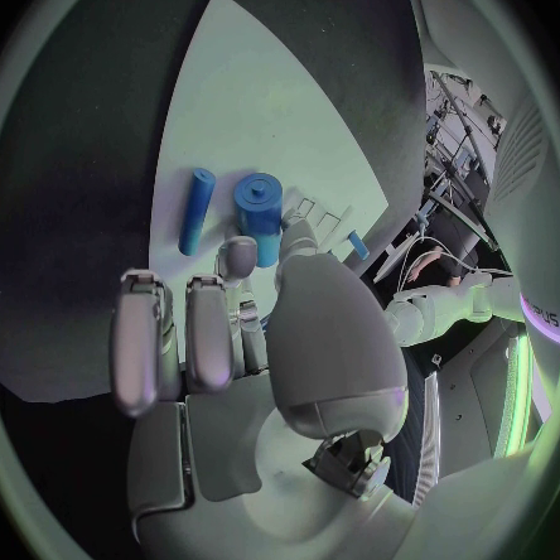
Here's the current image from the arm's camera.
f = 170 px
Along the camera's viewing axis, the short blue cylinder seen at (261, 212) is 10.8 centimetres out.
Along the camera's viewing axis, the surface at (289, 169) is 12.6 centimetres out.
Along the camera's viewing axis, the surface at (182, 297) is 16.1 centimetres out.
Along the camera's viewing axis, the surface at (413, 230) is 132.0 centimetres out.
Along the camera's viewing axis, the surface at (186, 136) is 7.0 centimetres out.
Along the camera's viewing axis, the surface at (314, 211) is 16.1 centimetres out.
